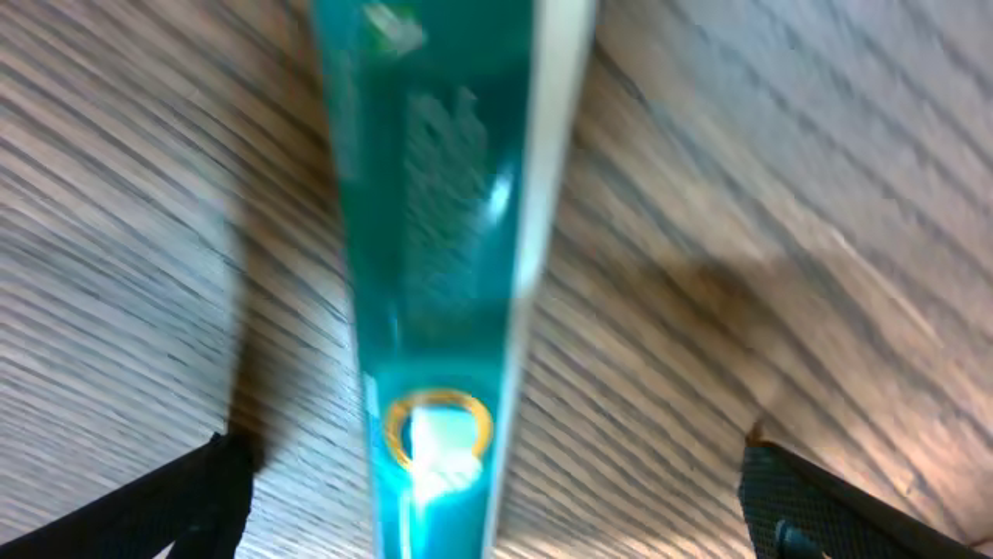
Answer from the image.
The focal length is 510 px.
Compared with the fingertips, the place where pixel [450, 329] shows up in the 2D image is higher.
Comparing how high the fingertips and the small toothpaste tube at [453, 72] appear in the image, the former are lower.
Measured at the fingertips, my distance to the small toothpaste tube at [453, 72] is 69 mm.
